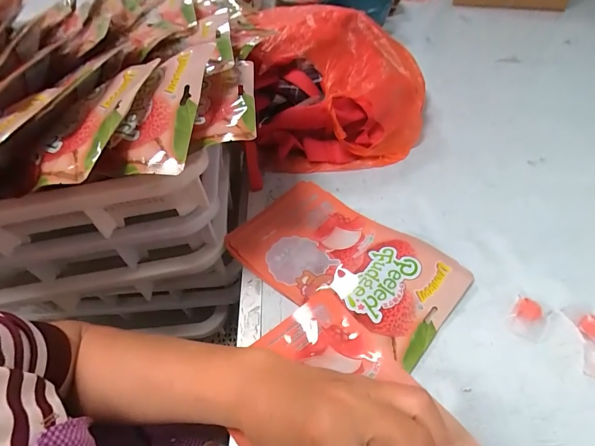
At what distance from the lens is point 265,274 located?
41.0cm

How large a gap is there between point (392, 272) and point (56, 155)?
339 mm

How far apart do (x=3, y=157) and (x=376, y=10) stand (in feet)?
2.56

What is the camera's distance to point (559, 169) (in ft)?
1.71

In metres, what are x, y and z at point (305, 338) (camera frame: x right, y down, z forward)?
(0.008, 0.117, 0.344)

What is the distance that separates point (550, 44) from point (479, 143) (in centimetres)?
36.7

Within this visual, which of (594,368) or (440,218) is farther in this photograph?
(440,218)

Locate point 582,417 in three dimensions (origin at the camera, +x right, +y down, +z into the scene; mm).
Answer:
(241, 164, 289)

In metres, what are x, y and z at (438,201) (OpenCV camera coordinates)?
(0.200, -0.031, 0.484)

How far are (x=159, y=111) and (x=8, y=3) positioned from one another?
378 mm

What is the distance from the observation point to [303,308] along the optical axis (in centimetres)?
36.4

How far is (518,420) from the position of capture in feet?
0.95

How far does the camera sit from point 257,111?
537mm

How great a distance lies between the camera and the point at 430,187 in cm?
50.3

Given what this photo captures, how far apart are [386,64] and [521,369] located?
0.45m

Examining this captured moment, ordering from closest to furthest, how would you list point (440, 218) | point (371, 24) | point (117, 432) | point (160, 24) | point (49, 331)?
point (49, 331)
point (117, 432)
point (160, 24)
point (440, 218)
point (371, 24)

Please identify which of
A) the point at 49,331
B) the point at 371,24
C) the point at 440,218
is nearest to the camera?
the point at 49,331

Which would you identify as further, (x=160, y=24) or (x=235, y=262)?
(x=235, y=262)

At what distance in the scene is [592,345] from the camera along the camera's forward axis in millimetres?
316

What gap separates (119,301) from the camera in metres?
0.51

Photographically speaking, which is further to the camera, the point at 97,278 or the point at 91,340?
the point at 97,278

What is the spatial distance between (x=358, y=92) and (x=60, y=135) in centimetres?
38.5

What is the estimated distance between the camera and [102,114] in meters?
0.29
